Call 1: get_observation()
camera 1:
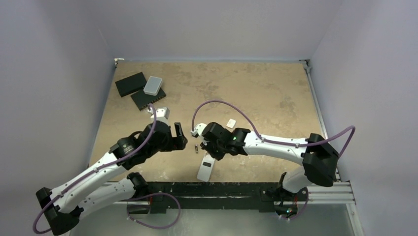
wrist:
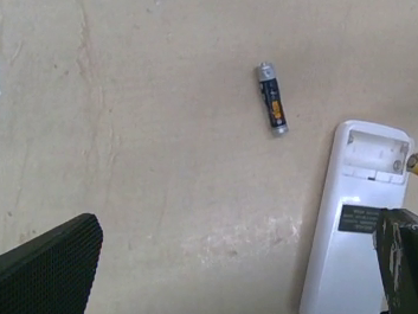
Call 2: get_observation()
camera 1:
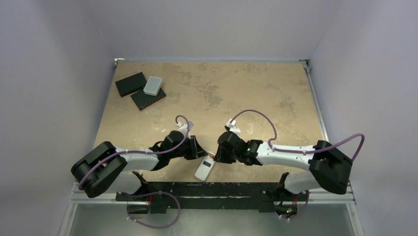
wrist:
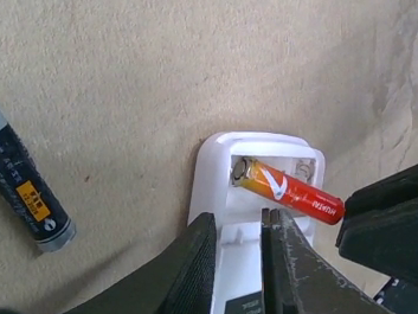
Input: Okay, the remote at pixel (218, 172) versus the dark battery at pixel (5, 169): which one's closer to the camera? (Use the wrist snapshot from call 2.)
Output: The dark battery.
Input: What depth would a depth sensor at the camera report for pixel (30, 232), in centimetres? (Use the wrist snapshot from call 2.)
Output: I'd say 12.8 centimeters.
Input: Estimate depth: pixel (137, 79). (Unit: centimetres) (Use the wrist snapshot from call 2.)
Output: Approximately 14.7 centimeters.
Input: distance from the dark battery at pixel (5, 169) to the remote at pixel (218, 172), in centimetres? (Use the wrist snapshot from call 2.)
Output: 6.1 centimeters or so.
